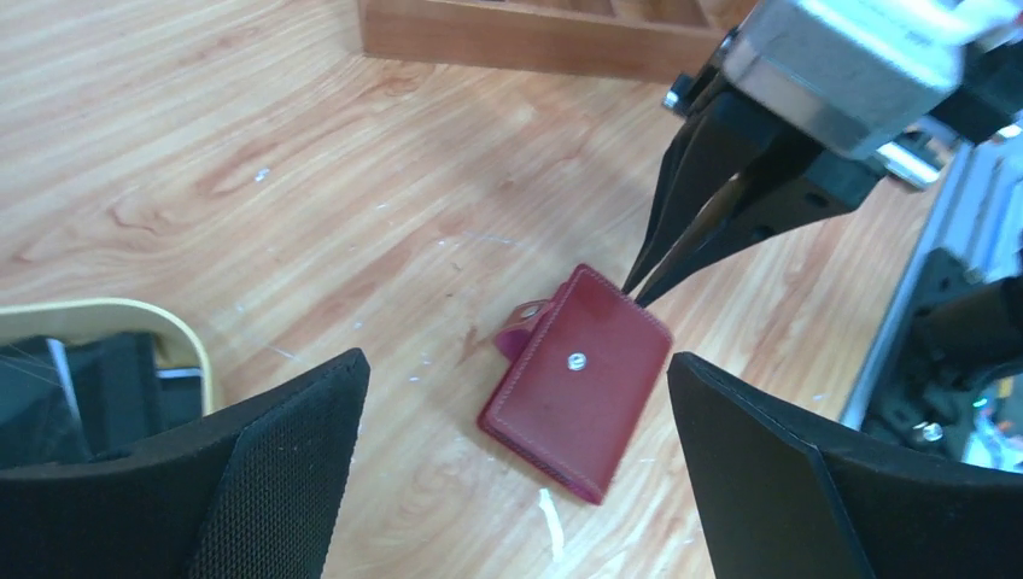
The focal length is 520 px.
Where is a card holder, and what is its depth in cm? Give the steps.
Position in the image: (584, 344)
Edge pixels: (503, 326), (638, 419)
Size in pixels = √((638 - 503)² + (419 - 326)²) = 164 px
True size ≈ 8.6 cm
Distance = focal length × true size / size in pixels = 520 × 8.6 / 164 = 27.3 cm
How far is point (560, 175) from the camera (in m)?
0.354
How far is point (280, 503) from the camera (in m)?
0.096
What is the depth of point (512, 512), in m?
0.254
